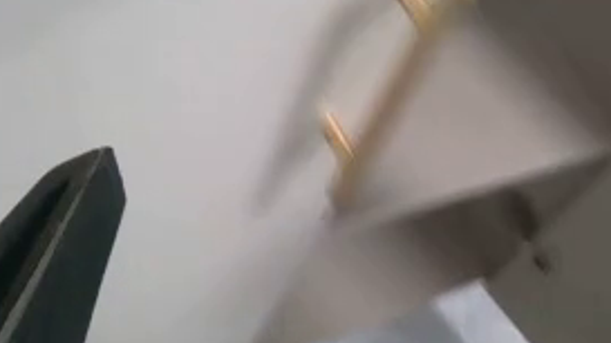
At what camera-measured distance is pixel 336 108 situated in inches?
14.79

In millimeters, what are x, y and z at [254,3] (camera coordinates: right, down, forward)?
(-18, -62, 275)

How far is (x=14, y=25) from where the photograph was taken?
231mm

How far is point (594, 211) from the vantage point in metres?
0.786

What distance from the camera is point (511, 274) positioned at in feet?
2.971

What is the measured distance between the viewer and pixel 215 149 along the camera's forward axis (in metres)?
0.361

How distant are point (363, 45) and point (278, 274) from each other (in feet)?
0.934

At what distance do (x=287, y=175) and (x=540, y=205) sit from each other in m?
0.503

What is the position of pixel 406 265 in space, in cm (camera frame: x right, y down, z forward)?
(12.7, 11.8, 90.6)

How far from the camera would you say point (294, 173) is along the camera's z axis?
428 millimetres

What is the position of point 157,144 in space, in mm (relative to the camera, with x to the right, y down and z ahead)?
(-65, -12, 331)

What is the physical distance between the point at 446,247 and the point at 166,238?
574 millimetres

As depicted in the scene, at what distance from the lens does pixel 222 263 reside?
0.504 meters

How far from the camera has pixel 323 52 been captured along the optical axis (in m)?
0.325

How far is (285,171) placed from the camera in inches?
16.52

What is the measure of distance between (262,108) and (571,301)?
0.628m
